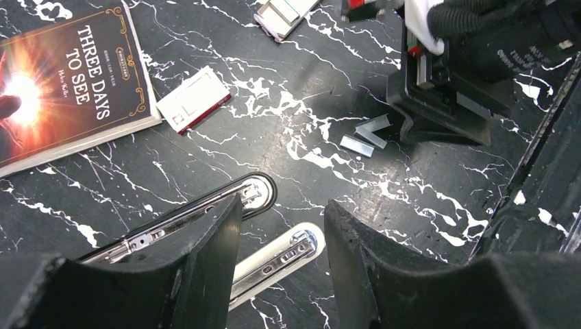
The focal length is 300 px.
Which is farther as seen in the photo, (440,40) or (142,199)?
(142,199)

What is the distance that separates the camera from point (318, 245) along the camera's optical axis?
11.46 inches

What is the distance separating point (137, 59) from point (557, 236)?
1.534ft

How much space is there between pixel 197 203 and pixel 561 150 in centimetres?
37.8

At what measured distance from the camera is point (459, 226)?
0.297m

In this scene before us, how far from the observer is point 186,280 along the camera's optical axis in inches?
2.82

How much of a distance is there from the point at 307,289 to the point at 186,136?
0.201 metres

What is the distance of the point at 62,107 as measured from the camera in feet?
1.000

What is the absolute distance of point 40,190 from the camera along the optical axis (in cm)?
30.9

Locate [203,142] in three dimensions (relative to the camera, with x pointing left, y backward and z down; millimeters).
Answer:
(85, -311, -26)

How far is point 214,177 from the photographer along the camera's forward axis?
0.307 metres

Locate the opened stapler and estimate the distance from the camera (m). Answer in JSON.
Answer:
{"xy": [277, 257], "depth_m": 0.292}

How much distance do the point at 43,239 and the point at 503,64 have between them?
0.424 meters

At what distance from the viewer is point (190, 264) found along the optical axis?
0.243 feet

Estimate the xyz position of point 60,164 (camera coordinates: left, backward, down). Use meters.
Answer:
(0.239, -0.312, -0.003)

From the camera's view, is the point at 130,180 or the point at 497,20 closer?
the point at 497,20

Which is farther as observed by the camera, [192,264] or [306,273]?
[306,273]

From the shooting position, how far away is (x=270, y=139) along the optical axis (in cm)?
31.0
